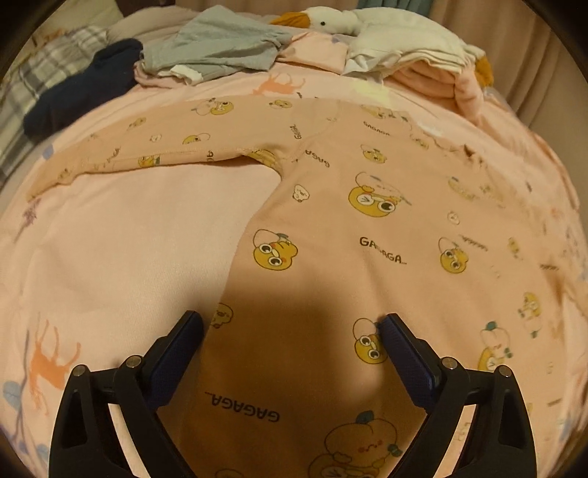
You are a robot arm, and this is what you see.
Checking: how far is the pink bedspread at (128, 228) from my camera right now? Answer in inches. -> That's 4.7 in.
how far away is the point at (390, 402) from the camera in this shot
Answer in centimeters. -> Roughly 8.2 cm.
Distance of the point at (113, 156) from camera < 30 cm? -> yes
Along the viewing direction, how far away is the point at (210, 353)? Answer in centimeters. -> The camera is 8.8 cm from the point at (210, 353).
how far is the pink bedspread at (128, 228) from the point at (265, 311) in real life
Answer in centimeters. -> That's roughly 10.6 cm.
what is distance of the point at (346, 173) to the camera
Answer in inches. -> 6.3 in or so.
